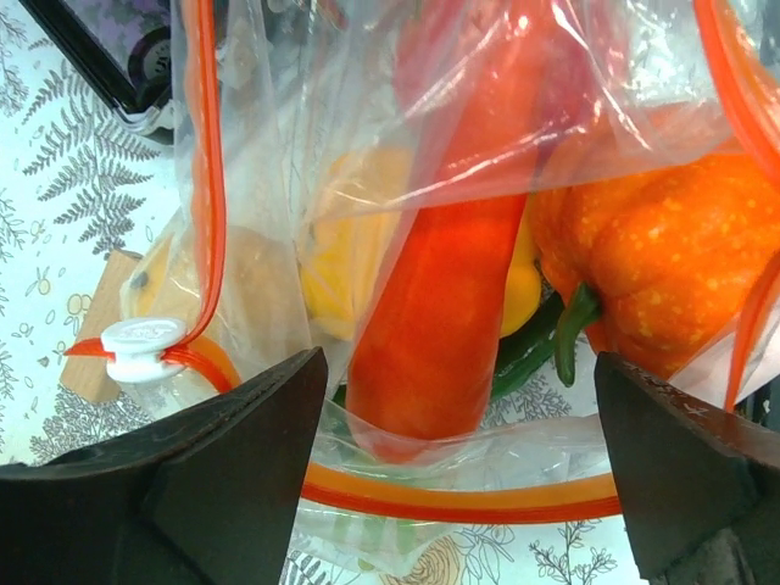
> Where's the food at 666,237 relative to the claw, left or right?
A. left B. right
B
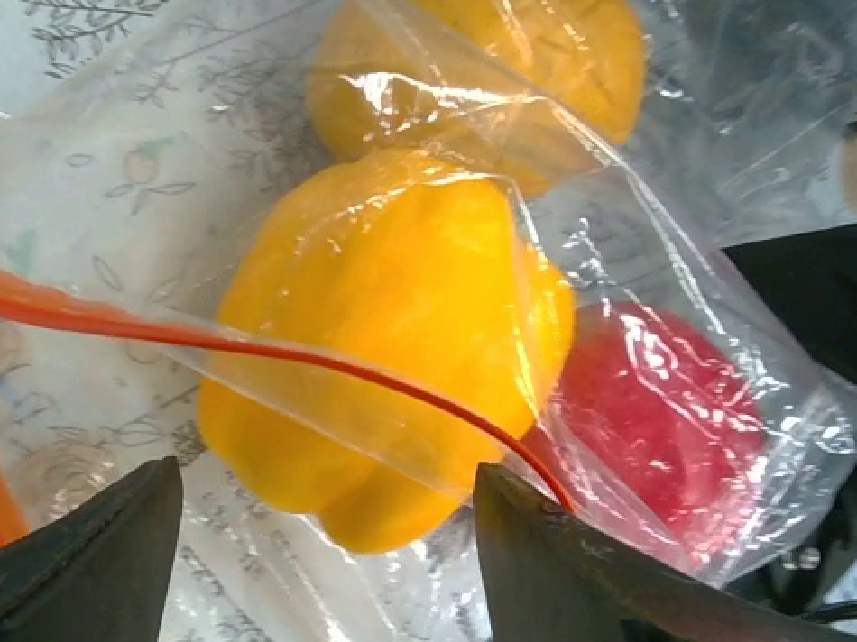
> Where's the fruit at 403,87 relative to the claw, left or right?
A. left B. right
B
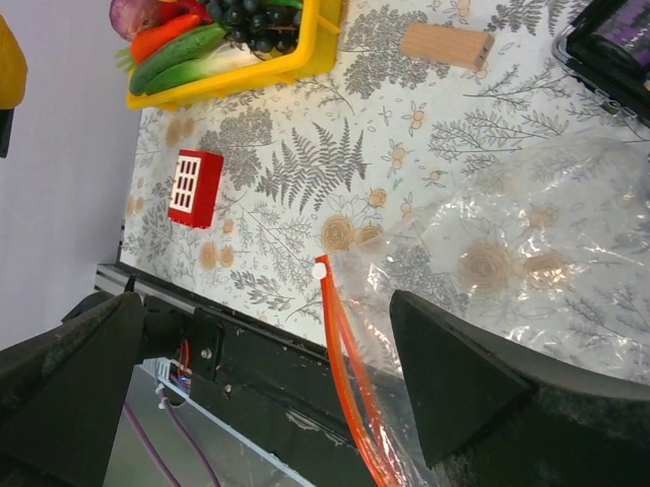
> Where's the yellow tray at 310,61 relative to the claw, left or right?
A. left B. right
B
